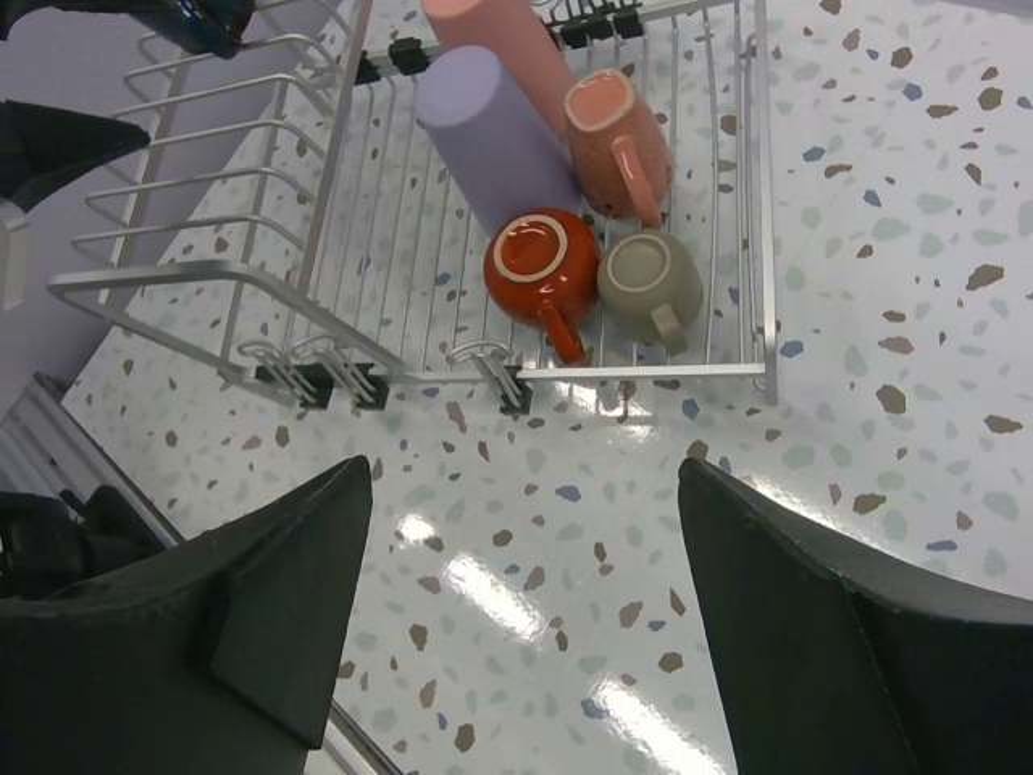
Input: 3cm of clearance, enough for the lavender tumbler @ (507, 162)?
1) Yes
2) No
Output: 2)
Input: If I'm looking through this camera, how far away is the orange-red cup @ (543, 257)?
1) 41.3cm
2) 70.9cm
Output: 1)
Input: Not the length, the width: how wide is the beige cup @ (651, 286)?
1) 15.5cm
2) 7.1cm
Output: 2)
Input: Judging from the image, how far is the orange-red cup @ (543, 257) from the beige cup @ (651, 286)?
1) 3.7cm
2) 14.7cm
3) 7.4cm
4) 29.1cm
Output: 3)
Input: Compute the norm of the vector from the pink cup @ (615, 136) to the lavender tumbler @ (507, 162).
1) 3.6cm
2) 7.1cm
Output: 2)
